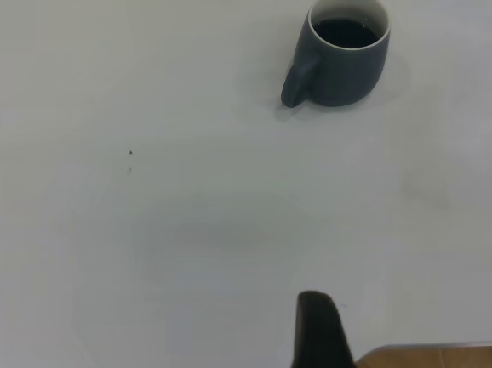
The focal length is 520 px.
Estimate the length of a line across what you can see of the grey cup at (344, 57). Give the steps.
Physical span ≈ 9.4 cm
Opposite edges: (297, 42), (383, 70)
Apparent span = √((383 - 297)² + (70 - 42)²) = 90 px
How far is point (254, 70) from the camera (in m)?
0.590
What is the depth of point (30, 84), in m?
0.588
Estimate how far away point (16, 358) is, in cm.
45.7
